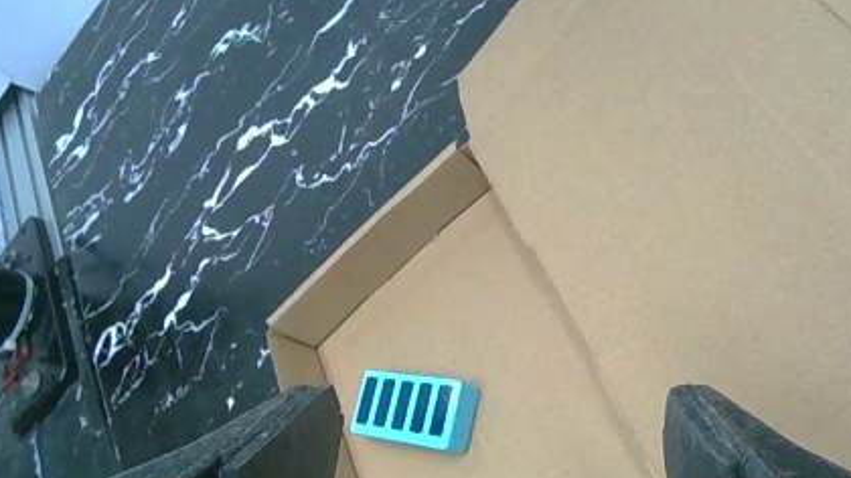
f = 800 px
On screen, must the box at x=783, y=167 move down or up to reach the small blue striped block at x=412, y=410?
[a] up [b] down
b
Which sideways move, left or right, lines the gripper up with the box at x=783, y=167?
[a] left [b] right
b
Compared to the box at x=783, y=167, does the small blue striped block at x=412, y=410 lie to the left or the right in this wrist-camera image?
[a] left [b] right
a
